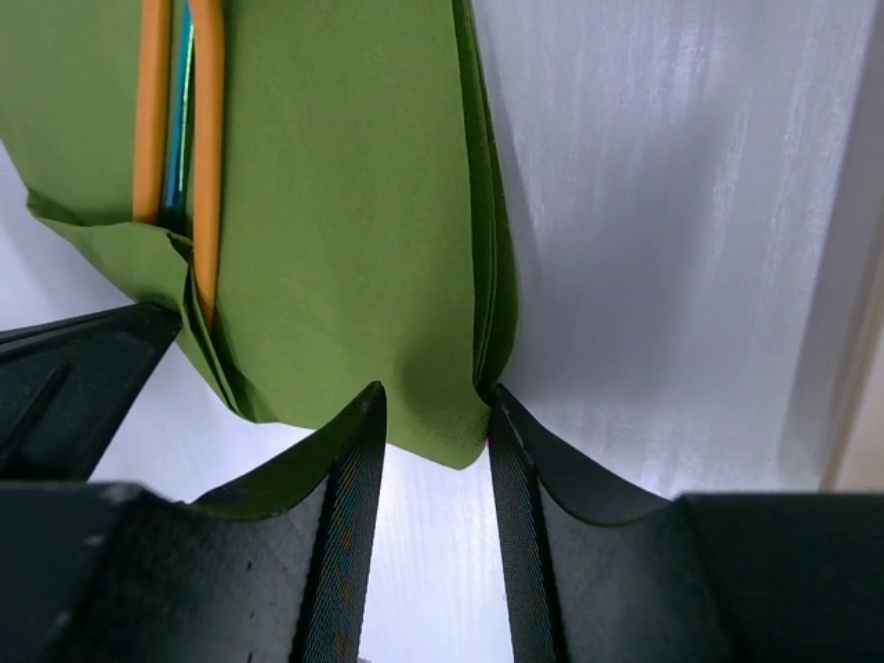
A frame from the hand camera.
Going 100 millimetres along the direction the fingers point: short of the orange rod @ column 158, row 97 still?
No
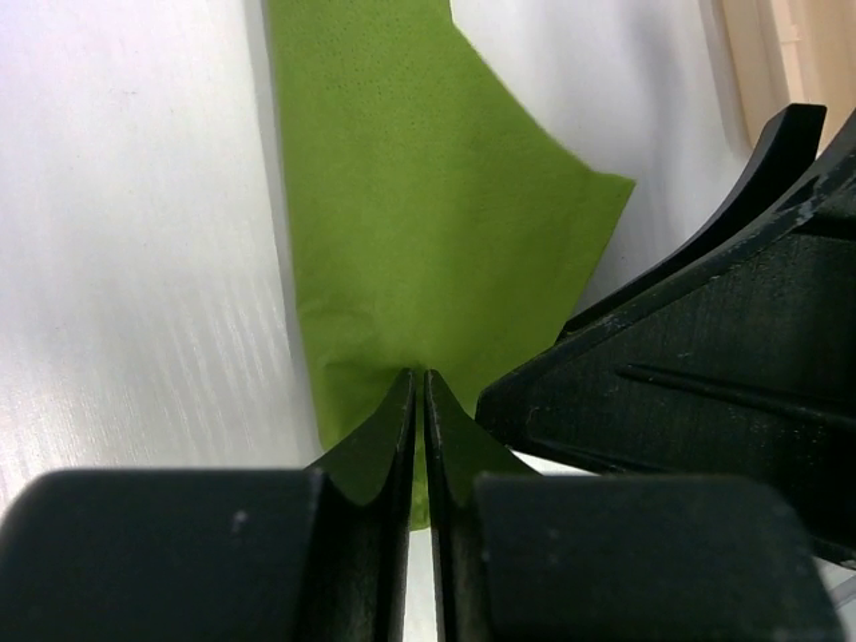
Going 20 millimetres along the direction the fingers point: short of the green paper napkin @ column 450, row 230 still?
Yes
